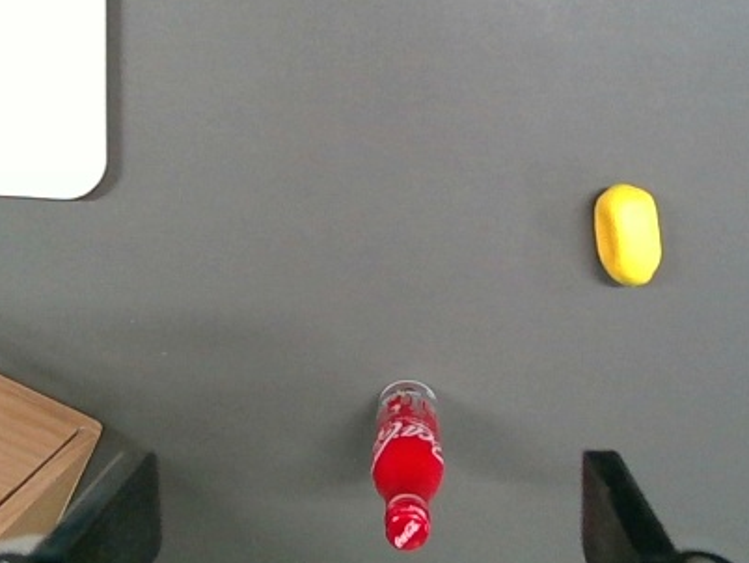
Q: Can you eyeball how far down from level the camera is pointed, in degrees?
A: 76°
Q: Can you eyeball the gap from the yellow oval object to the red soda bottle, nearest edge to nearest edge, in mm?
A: 173 mm
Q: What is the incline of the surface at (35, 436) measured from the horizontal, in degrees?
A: 89°
